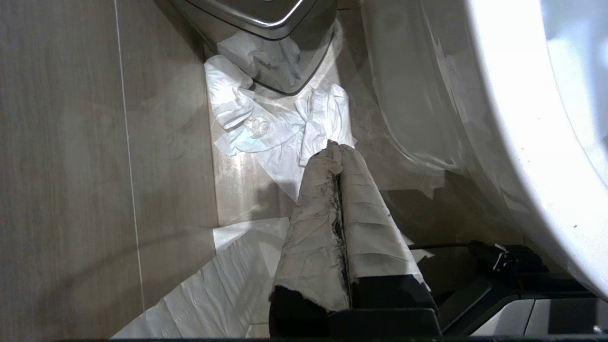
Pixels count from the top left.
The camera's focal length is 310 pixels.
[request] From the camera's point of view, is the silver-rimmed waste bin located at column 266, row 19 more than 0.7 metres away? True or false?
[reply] False
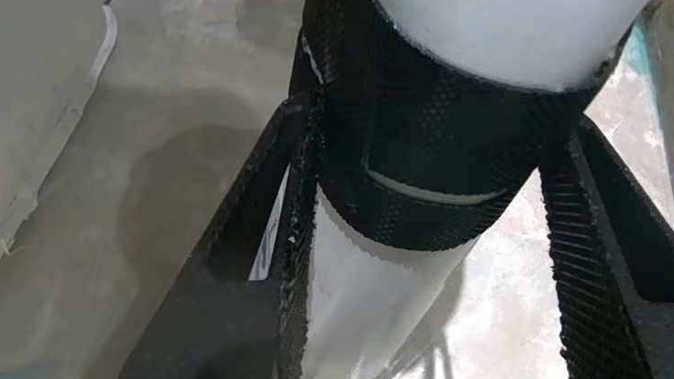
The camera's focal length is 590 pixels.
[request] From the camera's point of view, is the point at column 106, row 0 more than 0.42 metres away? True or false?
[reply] False
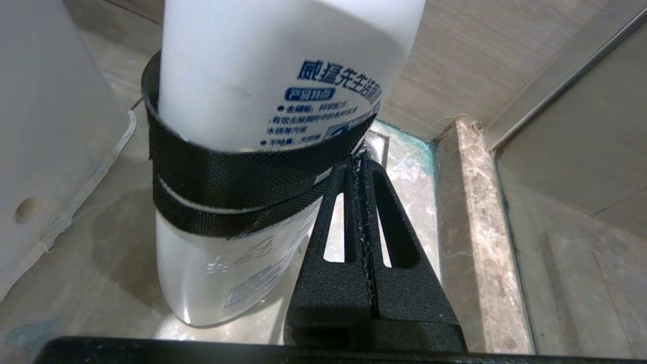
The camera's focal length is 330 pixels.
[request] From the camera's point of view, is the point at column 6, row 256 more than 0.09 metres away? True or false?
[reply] True
